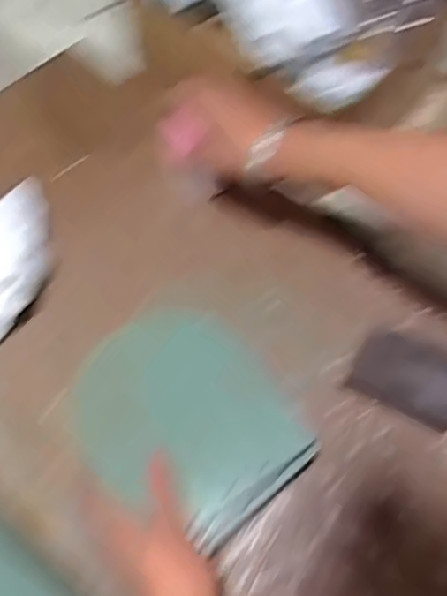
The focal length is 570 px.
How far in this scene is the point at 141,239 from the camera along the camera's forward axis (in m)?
0.819

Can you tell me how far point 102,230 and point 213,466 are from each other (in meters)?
0.443

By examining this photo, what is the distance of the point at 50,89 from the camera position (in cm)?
74.2

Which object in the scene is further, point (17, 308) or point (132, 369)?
point (17, 308)

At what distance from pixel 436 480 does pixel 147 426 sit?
24.7cm

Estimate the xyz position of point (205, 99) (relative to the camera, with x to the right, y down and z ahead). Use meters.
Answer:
(-0.017, -0.184, 0.538)

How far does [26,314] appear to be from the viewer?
564 millimetres

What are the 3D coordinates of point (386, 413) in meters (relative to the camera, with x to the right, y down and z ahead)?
(0.144, 0.102, 0.497)

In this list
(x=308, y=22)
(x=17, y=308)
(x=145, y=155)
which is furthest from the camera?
(x=145, y=155)

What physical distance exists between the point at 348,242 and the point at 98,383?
29.2 cm

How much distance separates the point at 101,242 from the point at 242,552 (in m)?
0.503

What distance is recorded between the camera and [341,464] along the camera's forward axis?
0.479 m

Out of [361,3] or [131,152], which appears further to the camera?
[131,152]

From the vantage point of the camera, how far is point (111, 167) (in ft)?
2.509

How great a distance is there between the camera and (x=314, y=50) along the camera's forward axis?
0.592 metres

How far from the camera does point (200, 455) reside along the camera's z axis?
480 millimetres

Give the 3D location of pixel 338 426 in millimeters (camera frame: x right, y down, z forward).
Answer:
(100, 112, 491)

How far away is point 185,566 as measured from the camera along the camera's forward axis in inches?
15.09

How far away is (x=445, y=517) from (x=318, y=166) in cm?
30.1

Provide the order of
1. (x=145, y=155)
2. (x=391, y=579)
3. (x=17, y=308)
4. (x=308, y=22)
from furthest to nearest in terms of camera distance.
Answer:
(x=145, y=155), (x=308, y=22), (x=17, y=308), (x=391, y=579)

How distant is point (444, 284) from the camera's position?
562 mm

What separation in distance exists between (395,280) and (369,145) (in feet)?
0.616

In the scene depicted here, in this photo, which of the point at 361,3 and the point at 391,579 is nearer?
the point at 391,579
